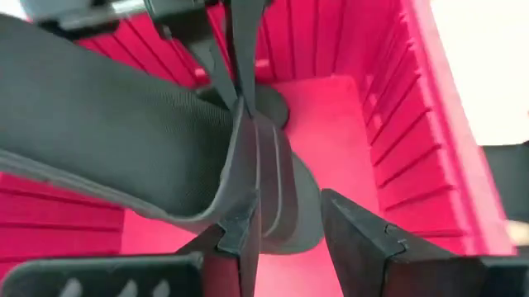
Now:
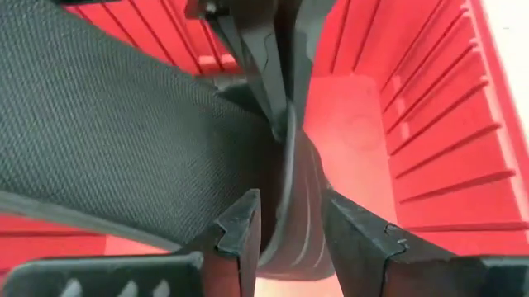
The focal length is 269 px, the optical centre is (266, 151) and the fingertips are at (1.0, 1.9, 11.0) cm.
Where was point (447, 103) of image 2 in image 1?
[400, 95]
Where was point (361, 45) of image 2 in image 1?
[336, 49]
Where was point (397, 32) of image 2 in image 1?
[361, 36]
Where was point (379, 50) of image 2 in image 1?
[351, 53]
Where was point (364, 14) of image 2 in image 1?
[331, 23]
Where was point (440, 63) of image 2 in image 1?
[394, 61]
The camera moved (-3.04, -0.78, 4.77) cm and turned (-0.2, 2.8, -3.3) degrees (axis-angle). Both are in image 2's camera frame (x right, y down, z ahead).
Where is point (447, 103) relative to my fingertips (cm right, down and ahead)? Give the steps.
Same point in image 1: (400, 95)
Lens distortion: small
Without the rotation = (400, 95) rotated by (0.2, -2.8, 3.3) degrees = (387, 103)
Shift in x = 387 - 447 = -60 px
Pixels from centre = 387 - 266 = 121 px
Depth = (focal length * move right - pixels from centre * move ahead) / shift = (269 * (-3.04) - 121 * 4.77) / (-60) = (-817.76 - 577.17) / (-60) = -1394.93 / (-60) = 23.2 cm
Right of the camera ≈ 15.8 cm
Down from the camera ≈ -4.2 cm
From the fingertips = (right, down, depth) - fingertips = (15.8, -4.2, 23.2) - (1.0, 1.9, 11.0) = (14.8, -6.1, 12.2) cm
Between the fingers? no
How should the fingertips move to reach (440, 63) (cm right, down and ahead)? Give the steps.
Same point in image 1: (394, 61)
Lens distortion: small
Without the rotation = (394, 61) rotated by (0.2, -2.8, 3.3) degrees = (383, 69)
Shift in x = 383 - 440 = -57 px
Pixels from centre = 383 - 266 = 117 px
Depth = (focal length * move right - pixels from centre * move ahead) / shift = (269 * (-3.04) - 117 * 4.77) / (-57) = (-817.76 - 558.09) / (-57) = -1375.85 / (-57) = 24.1 cm
Right of the camera ≈ 15.8 cm
Down from the camera ≈ -8.1 cm
From the fingertips = (right, down, depth) - fingertips = (15.8, -8.1, 24.1) - (1.0, 1.9, 11.0) = (14.8, -10.0, 13.1) cm
Between the fingers? no
